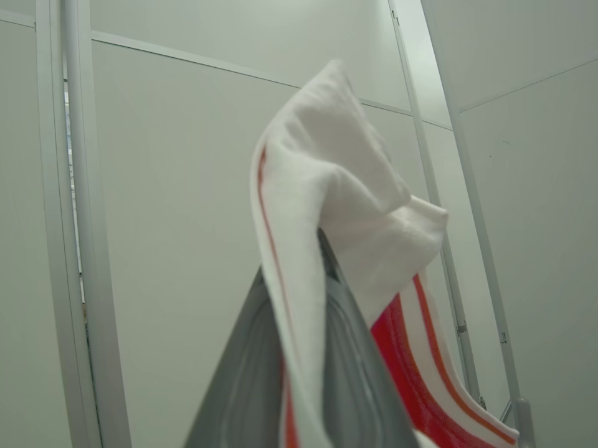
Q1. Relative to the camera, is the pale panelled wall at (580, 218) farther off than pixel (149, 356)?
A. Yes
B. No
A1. A.

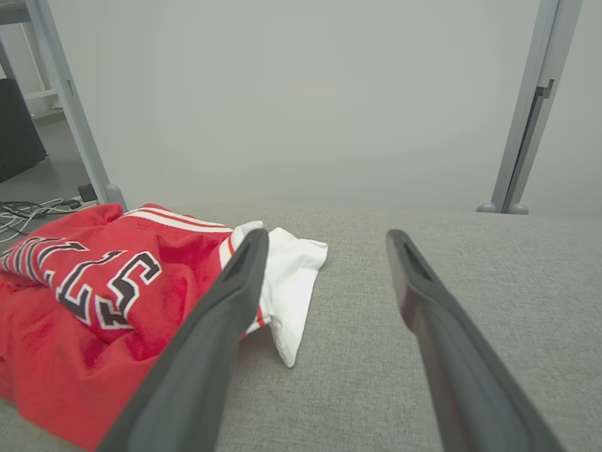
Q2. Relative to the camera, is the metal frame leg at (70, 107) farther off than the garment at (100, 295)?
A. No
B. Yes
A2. B.

